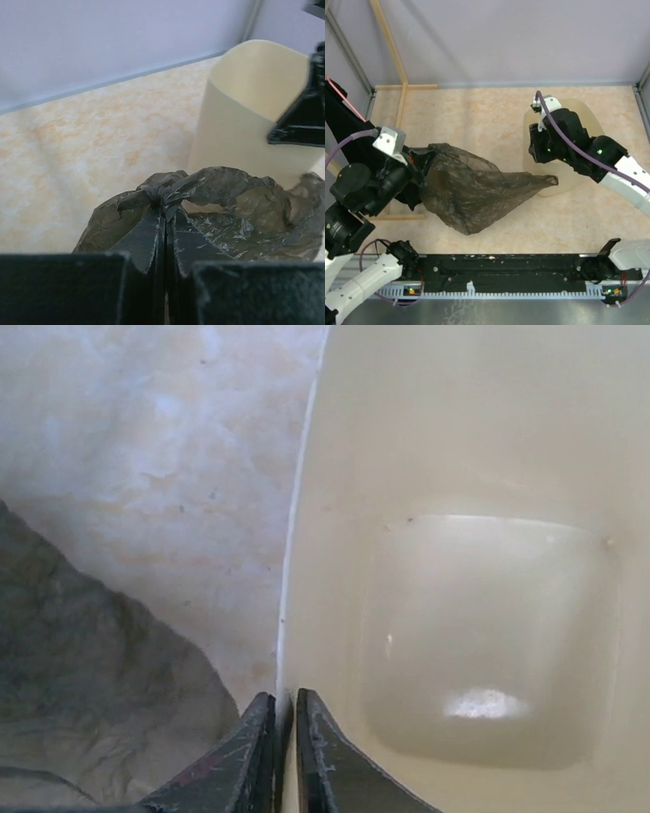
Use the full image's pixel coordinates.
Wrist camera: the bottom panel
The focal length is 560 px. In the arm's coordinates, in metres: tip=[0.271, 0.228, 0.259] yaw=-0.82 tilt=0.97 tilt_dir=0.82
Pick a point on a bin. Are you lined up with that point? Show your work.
Bin: at (531, 566)
Going straight down, the gripper lands at: (330, 685)
Offset right in the image ≈ 0.132 m
Offset up in the image ≈ 0.077 m
Image right, in the arm's axes = (cos(yaw), sin(yaw)) = (cos(-0.82), sin(-0.82)) = (0.682, -0.731)
Image up, in the arm's axes = (-sin(yaw), cos(yaw)) = (0.731, 0.682)
Move = offset right × image right + offset up × image up = 0.132 × (0.682, -0.731) + 0.077 × (0.731, 0.682) = (0.146, -0.044) m
Goal = tip + move = (0.271, 0.228) + (0.146, -0.044) = (0.417, 0.184) m
Length of the move = √(0.146² + (-0.044)²) = 0.152 m
Lined up (within 0.02 m)? 0.152 ≥ 0.02, so no
